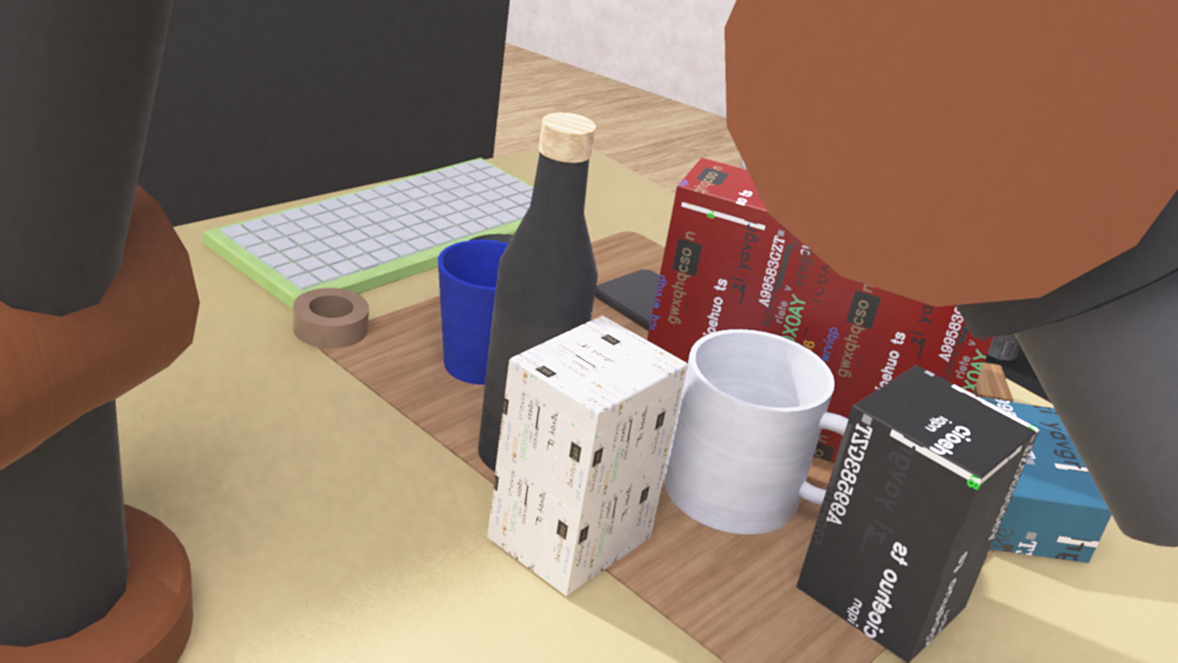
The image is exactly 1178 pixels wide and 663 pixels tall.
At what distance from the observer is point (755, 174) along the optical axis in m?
0.296

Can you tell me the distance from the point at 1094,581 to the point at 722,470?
0.832 ft

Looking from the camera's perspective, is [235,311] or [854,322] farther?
[235,311]

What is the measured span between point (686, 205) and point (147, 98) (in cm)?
40.4

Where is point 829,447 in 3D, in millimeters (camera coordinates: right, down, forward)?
(165, 80, 813)

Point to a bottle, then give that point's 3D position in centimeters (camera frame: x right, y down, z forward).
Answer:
(542, 266), at (-2.7, -3.7, 68.1)

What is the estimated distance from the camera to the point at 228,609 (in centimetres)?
63.0

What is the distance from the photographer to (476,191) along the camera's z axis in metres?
1.076

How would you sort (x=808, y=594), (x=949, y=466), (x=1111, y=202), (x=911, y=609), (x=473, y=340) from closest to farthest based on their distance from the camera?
1. (x=1111, y=202)
2. (x=949, y=466)
3. (x=911, y=609)
4. (x=808, y=594)
5. (x=473, y=340)

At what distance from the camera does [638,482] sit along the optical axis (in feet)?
2.218

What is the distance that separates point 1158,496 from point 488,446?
50.0 cm

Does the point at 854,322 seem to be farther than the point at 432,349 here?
No

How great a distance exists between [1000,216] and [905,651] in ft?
1.465

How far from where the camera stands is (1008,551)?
2.495 feet

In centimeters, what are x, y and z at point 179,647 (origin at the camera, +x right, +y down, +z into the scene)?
(-20.4, 15.8, 59.0)

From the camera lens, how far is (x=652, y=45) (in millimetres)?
3765

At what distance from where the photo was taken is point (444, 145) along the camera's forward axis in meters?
1.333

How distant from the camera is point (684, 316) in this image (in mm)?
808
